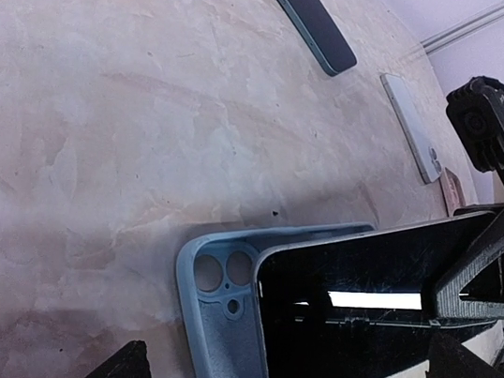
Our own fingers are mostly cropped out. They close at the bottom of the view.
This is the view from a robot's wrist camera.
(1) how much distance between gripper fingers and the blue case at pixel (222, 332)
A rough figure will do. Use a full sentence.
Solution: Distance from the claw tips to the blue case at pixel (222, 332) is estimated at 47 mm.
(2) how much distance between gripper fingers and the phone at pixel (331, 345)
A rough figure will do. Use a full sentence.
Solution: Distance from the claw tips to the phone at pixel (331, 345) is estimated at 36 mm.
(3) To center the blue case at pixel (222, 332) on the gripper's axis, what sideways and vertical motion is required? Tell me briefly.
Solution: You'd move 28 mm to the left and 23 mm down.
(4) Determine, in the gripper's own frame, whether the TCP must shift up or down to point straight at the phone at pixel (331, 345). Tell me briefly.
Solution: Move the gripper down.
